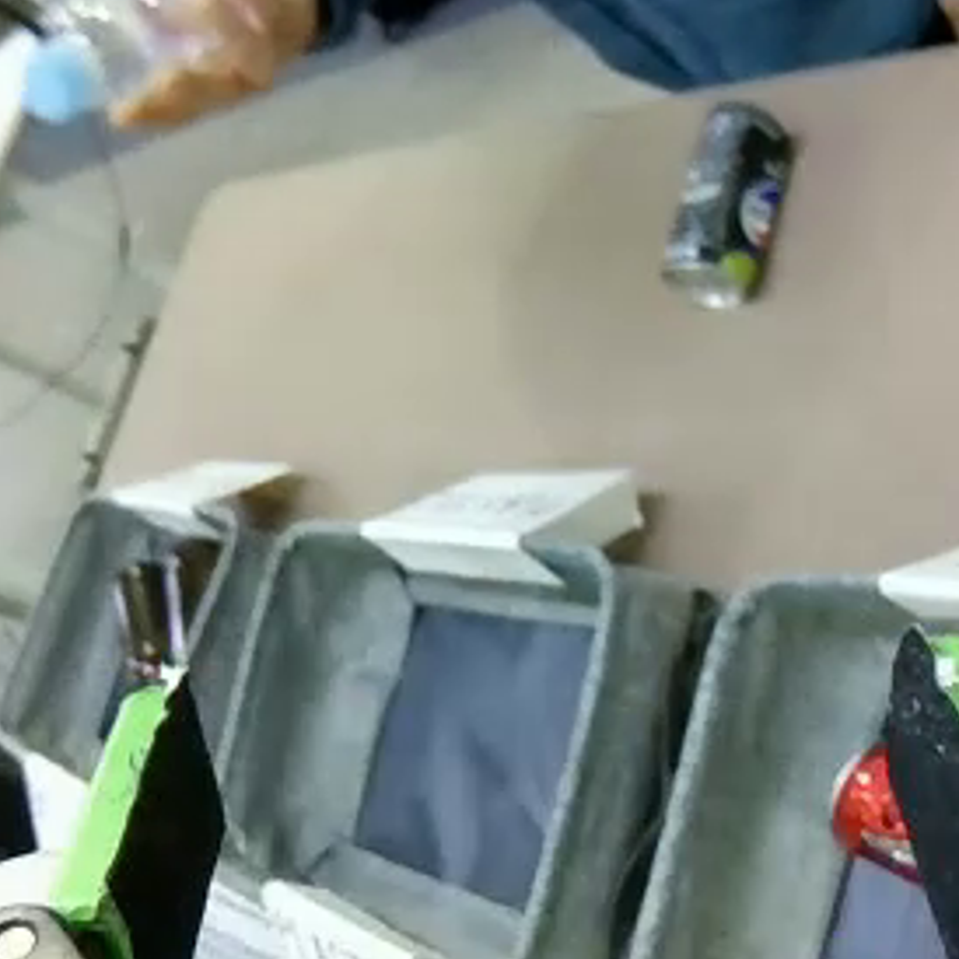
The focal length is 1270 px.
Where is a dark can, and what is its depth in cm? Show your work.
Position in the image: (726, 197)
Edges: (703, 305), (755, 105)
Span in pixels = sqrt((755 - 703)**2 + (305 - 105)**2) = 207 px
Real span ~ 12.3 cm
Depth = focal length * real span / span in pixels = 1270 * 12.3 / 207 = 75.5 cm
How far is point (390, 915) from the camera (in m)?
0.690
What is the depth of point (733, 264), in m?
0.711
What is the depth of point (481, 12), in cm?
287.0
